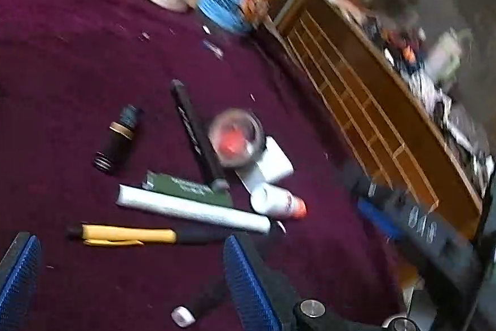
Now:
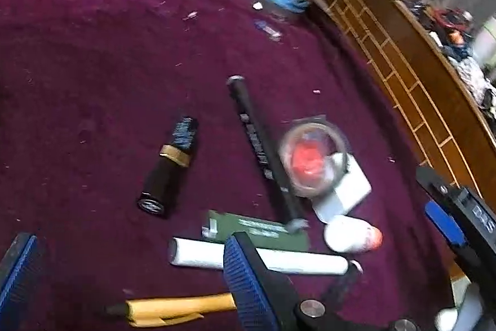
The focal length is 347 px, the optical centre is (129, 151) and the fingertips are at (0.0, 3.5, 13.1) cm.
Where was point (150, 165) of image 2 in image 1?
[104, 138]
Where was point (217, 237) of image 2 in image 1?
[153, 189]
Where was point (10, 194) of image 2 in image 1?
[1, 154]
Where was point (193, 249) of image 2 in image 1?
[133, 195]
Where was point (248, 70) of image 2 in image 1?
[190, 77]
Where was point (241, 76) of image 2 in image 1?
[181, 81]
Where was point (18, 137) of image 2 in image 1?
[7, 116]
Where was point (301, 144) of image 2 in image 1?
[227, 128]
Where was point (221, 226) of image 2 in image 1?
[157, 183]
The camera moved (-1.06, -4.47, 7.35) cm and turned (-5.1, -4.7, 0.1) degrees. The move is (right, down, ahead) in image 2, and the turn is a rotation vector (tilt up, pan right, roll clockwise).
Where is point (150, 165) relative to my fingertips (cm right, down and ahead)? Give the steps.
In image 1: (104, 138)
Lens distortion: small
With the camera's turn undone = (104, 138) rotated by (5.1, 4.7, -0.1) degrees = (132, 107)
Shift in y = 107 - 165 = -58 px
Pixels from centre = 107 - 151 = -44 px
Depth = (focal length · move down - pixels from centre · move ahead) / shift = (347 · (-4.47) - (-44) · 7.35) / (-58) = (-1551.09 - (-323.4)) / (-58) = -1227.69 / (-58) = 21.2 cm
Right of the camera = (x - centre x) · depth / focal length = (150 - 129) · 21.2 / 347 = 1.3 cm
Down from the camera = (y - centre y) · depth / focal length = (165 - 151) · 21.2 / 347 = 0.9 cm
From the fingertips = (right, down, depth) - fingertips = (1.3, 0.9, 21.2) - (0.0, 3.5, 13.1) = (1.3, -2.6, 8.1) cm
Between the fingers? no
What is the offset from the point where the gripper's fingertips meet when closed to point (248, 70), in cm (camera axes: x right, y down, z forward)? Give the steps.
In image 1: (190, 77)
Lens distortion: too large to triangulate
Estimated depth ≈ 32.3 cm
Right of the camera ≈ 11.9 cm
Down from the camera ≈ -8.0 cm
From the fingertips = (right, down, depth) - fingertips = (11.9, -8.0, 32.3) - (0.0, 3.5, 13.1) = (11.9, -11.5, 19.2) cm
Between the fingers? no
